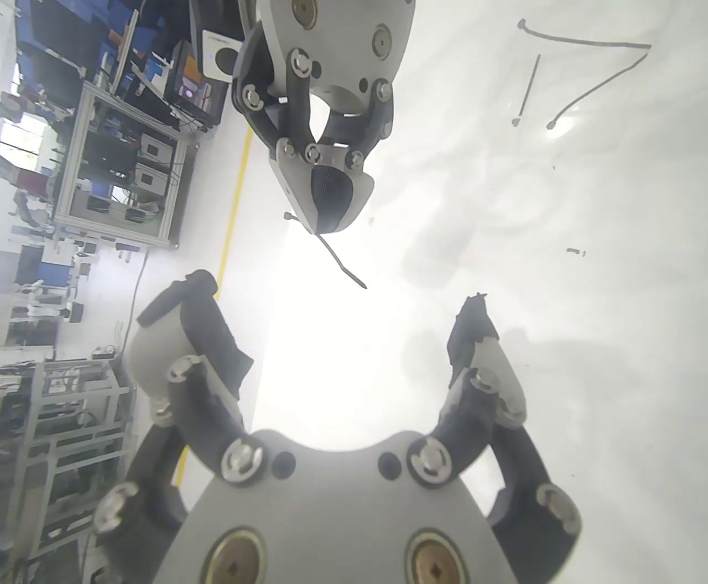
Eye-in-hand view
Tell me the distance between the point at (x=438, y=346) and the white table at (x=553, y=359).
About 9.2cm.

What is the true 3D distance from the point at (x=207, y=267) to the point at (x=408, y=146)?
About 231.7cm.

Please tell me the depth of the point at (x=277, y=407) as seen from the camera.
About 41.7cm.

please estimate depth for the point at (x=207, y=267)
About 224.0cm.

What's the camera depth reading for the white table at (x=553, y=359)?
About 20.1cm.

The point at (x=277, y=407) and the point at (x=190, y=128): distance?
About 328.9cm.

